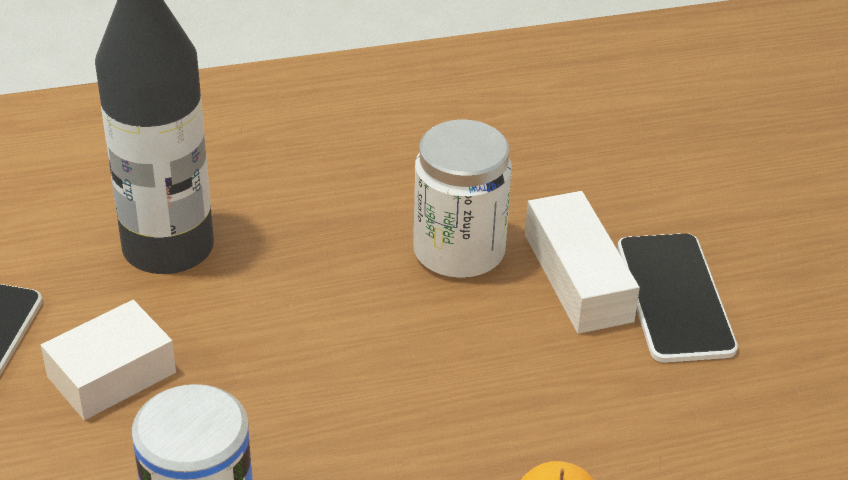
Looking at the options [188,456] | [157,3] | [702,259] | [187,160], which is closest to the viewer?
[188,456]

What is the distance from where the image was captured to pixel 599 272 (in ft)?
3.958

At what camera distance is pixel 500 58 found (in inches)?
58.68

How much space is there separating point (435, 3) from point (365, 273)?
4.989 ft

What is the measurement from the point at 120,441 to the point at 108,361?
0.195 ft

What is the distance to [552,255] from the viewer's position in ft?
4.050

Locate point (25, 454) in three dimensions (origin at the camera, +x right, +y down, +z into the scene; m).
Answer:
(-0.286, 0.154, 1.106)

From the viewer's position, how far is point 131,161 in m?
1.176

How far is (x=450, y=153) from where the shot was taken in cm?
119.8

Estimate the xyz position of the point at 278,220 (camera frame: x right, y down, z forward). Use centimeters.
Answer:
(-12.3, -1.6, 130.4)

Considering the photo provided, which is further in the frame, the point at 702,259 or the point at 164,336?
the point at 702,259

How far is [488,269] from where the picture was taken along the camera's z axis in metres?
1.252

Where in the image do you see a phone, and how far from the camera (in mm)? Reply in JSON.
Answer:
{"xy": [677, 298], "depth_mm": 1231}

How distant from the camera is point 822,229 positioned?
1.311 m

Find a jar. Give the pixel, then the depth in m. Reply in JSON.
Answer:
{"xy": [461, 198], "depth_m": 1.192}

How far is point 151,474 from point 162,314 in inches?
10.22

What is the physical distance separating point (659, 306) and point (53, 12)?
67.61 inches

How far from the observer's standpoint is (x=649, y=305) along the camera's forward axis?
48.21 inches

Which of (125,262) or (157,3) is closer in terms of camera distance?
(157,3)
